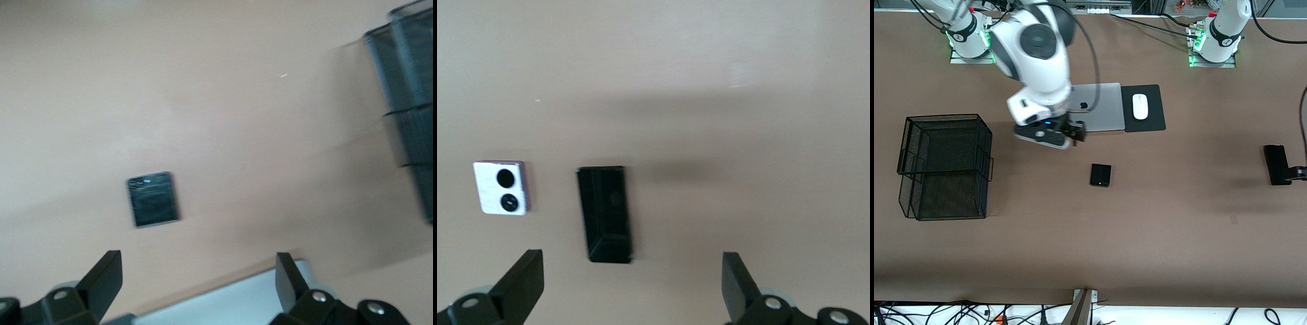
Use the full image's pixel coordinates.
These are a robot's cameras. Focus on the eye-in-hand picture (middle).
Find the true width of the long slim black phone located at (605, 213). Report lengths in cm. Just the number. 7.0
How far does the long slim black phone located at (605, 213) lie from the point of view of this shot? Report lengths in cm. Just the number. 45.6
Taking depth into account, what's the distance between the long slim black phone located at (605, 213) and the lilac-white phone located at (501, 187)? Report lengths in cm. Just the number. 16.5
